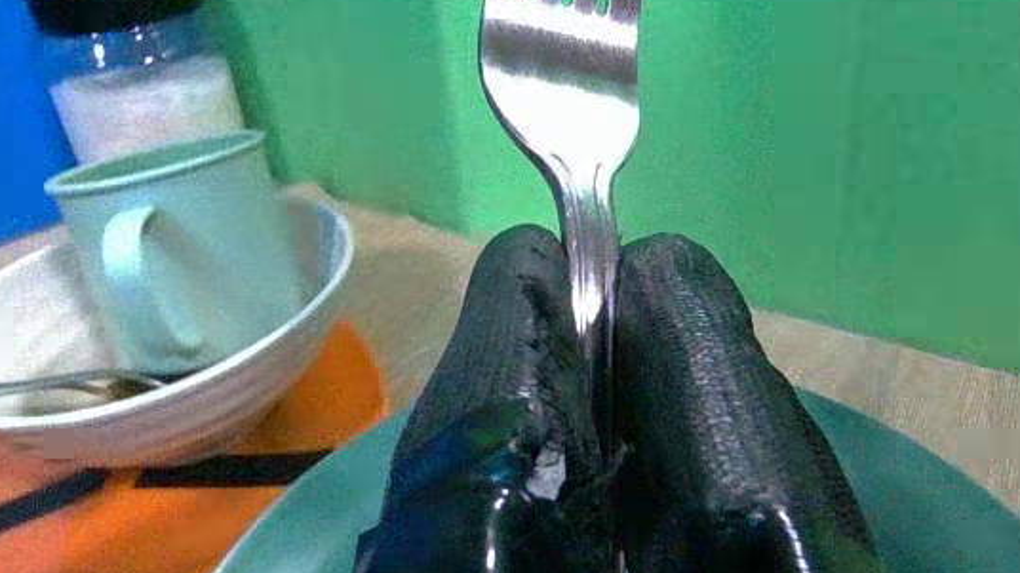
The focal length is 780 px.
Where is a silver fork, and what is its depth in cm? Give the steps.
Location: (558, 61)
Edge pixels: (485, 92), (638, 108)
Span in the image = sqrt((638 - 485)^2 + (108 - 92)^2) = 154 px
Physical span: about 2.3 cm
Distance = focal length * physical span / span in the image = 780 * 2.3 / 154 = 11.6 cm
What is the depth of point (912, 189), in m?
0.283
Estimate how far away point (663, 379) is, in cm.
7.1
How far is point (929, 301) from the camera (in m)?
0.298
